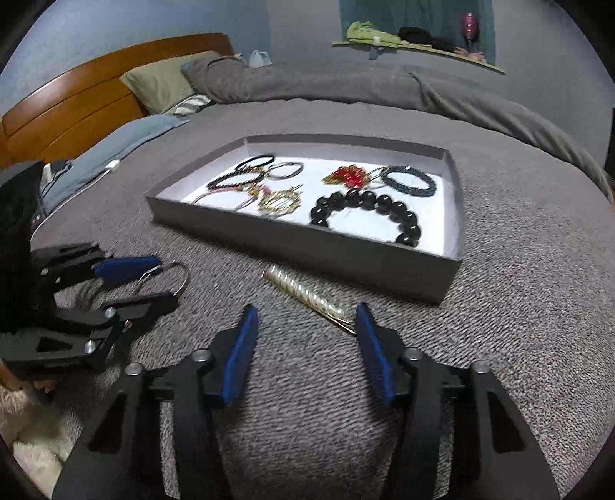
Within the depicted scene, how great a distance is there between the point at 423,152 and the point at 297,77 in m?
0.73

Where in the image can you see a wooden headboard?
[69, 104]

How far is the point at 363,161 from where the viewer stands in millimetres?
274

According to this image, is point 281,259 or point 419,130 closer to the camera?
point 281,259

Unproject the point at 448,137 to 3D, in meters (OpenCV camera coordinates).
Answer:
(0.282, -0.226, 0.361)

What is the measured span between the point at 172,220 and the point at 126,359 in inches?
5.56

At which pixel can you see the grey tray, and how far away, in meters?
[307, 246], 0.140 meters

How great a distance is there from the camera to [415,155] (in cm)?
23.8

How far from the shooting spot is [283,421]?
8.8 cm

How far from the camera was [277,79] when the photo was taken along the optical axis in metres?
0.74

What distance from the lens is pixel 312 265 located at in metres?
0.15

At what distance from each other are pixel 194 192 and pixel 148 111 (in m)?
1.13

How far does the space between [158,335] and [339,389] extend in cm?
11.3

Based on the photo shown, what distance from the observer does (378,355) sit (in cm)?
8.0

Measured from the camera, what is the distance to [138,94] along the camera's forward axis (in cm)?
79.7

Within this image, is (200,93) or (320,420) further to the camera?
(200,93)

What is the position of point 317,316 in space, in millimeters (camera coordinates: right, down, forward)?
(7, 35, 127)

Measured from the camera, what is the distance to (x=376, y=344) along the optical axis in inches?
3.42

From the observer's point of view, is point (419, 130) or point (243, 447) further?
point (419, 130)
